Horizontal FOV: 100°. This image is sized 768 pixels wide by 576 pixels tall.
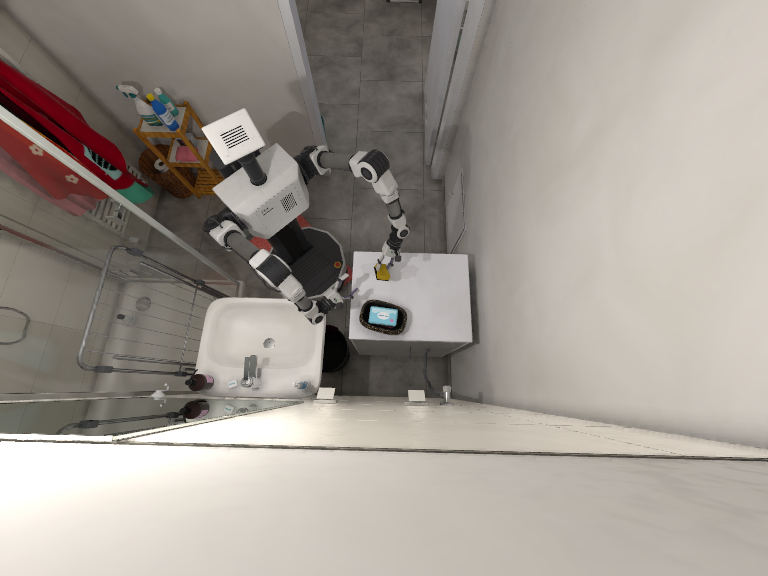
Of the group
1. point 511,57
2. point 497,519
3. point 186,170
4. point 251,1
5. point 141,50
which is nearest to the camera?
point 497,519

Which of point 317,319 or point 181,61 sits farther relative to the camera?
point 181,61

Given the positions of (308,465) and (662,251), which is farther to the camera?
(662,251)

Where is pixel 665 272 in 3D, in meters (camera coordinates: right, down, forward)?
(0.491, -0.027, 0.565)

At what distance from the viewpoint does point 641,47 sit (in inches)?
24.91

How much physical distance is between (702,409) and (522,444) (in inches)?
12.99

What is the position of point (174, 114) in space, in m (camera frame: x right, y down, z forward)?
(-1.334, -1.104, 2.064)

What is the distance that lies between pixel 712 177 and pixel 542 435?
0.465 metres

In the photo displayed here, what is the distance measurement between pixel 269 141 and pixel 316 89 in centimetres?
106.1

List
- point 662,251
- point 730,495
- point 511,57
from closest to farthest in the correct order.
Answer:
1. point 730,495
2. point 662,251
3. point 511,57

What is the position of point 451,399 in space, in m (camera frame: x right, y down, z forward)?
(0.430, 0.711, 2.066)

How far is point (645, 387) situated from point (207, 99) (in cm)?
259.8

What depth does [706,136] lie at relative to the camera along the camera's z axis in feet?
1.637

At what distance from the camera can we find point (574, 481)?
248mm

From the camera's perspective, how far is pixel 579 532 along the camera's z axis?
158 millimetres

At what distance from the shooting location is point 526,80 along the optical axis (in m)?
1.158

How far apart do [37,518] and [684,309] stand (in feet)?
2.487

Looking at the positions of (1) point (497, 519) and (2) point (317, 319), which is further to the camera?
(2) point (317, 319)

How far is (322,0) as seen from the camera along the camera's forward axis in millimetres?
3451

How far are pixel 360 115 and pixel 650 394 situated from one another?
309.2 centimetres

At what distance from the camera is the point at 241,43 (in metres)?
1.733

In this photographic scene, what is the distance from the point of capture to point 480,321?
63.90 inches

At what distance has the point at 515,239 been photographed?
1.217m
